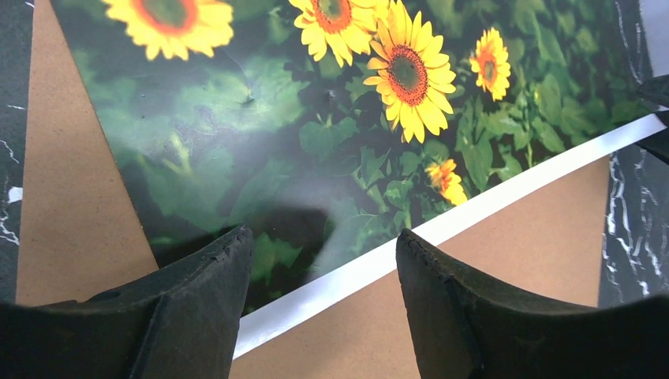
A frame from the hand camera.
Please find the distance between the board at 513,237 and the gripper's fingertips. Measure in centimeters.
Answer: 16.9cm
